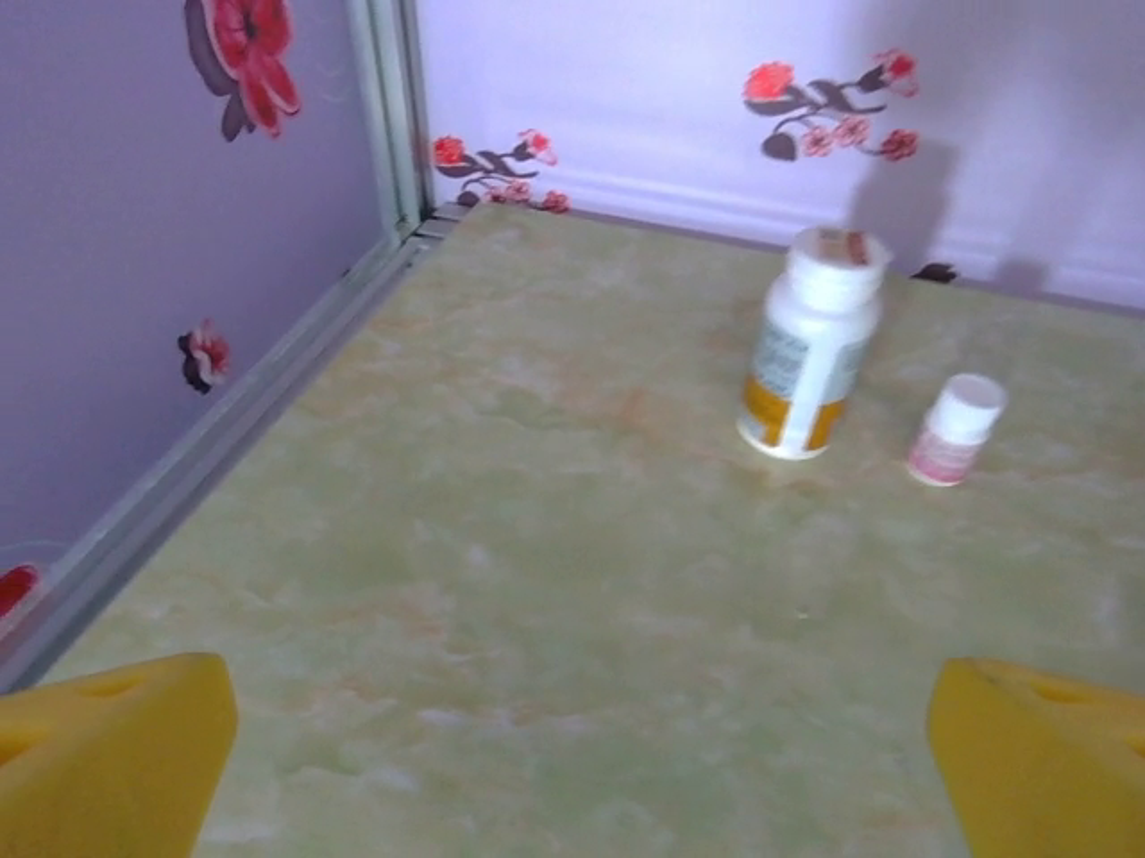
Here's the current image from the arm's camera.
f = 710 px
Prompt: Can you tell me if the pill bottle at pixel (811, 340) is too wide for a gripper that opens to 2 cm? True or false?
Response: True.

Prompt: Assuming the camera doesn't move, which way should the pill bottle at pixel (811, 340) be pushed sideways so it sits in the horizontal centre of the image?
Response: left

Prompt: Imagine sliding the pill bottle at pixel (811, 340) to where the small bottle at pixel (954, 429) is: how far left/right, up/down and forward/back does it go, by the camera's axes? (Unit: centimetres)
Response: right by 7.2, down by 3.9, forward by 1.6

